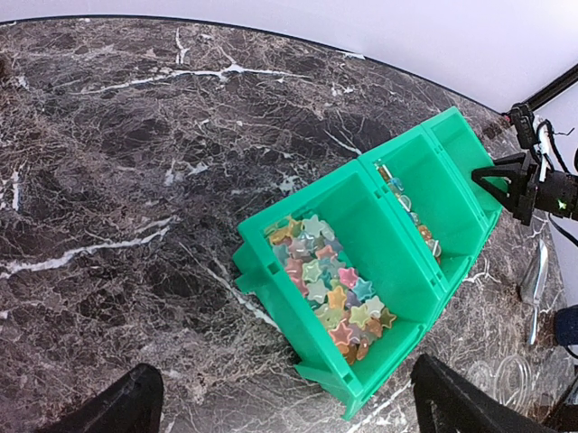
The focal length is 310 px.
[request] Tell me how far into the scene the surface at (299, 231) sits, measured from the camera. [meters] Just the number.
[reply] 0.287
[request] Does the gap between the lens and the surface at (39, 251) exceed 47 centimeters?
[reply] No
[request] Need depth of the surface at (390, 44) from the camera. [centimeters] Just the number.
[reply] 46.7
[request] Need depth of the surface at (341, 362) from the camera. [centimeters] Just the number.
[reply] 18.8
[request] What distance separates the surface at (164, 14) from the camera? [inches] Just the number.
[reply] 13.7
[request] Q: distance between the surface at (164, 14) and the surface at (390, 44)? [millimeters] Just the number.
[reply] 376
